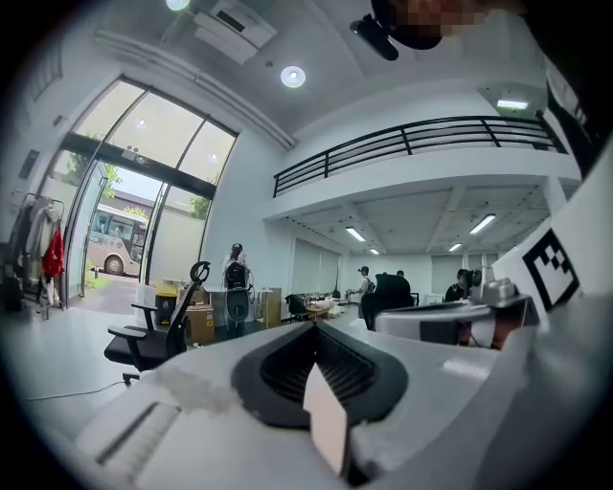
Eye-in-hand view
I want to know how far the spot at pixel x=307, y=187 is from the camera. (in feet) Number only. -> 8.1
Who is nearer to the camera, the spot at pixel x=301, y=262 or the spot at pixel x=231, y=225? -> spot at pixel x=231, y=225
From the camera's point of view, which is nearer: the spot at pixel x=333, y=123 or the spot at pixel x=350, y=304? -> spot at pixel x=333, y=123
